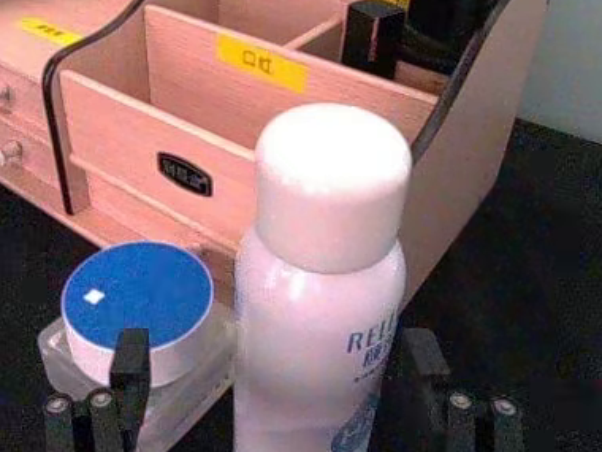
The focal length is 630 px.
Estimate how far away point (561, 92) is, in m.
0.42
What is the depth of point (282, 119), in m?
0.15
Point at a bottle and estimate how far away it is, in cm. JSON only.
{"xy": [319, 260], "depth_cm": 14.0}
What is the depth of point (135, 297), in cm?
22.1
